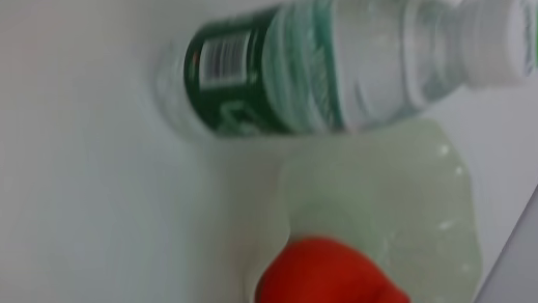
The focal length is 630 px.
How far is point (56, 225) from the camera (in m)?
0.287
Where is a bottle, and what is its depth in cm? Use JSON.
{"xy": [350, 59], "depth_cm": 23.6}
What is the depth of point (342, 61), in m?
0.237
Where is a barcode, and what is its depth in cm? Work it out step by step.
Pixel: (223, 57)
Edge pixels: (223, 37), (226, 85)
Size in pixels = √((226 − 223)² + (85 − 37)²) = 48 px
True size ≈ 2.2 cm
Distance = focal length × true size / size in pixels = 630 × 2.2 / 48 = 28.9 cm
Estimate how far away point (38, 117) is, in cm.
27.8
